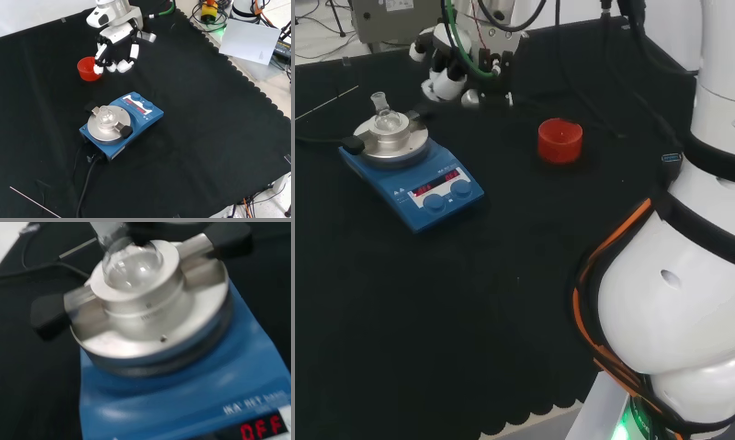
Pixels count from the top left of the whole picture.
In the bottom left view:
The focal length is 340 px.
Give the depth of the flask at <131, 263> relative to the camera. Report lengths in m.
I'd estimate 0.265 meters.
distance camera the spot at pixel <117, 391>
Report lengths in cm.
The camera is 29.9 centimeters from the spot at pixel <117, 391>.
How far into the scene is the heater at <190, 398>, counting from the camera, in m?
I'd say 0.272 meters.
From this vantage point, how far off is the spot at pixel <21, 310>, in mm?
The depth is 510 millimeters.
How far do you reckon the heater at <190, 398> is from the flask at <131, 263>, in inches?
roughly 4.5 inches
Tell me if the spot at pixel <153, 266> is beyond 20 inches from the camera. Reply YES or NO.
NO
